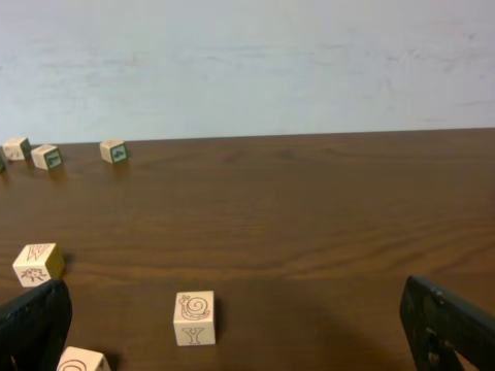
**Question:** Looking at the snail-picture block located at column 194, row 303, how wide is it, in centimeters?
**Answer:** 3.0

